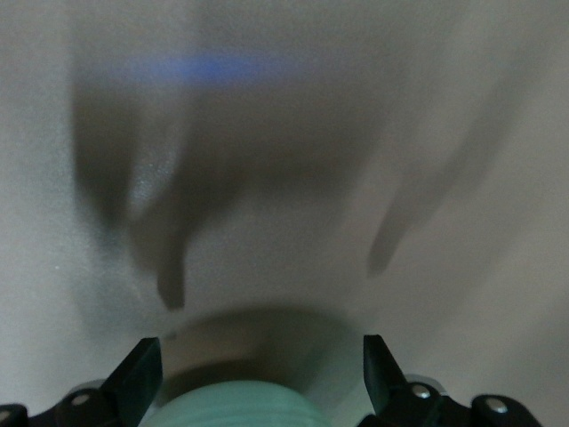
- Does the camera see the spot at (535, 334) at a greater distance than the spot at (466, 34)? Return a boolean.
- true
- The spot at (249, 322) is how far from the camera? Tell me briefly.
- About 175 mm.
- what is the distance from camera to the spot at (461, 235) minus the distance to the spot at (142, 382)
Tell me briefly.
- Around 33 mm, I think.
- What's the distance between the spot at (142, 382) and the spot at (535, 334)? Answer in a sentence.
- I get 234 mm.
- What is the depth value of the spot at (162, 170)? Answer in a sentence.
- I'd estimate 123 mm.
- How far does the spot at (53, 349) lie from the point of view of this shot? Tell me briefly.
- Around 164 mm.
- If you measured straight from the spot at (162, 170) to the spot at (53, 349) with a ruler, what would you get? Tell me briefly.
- Looks like 113 mm.
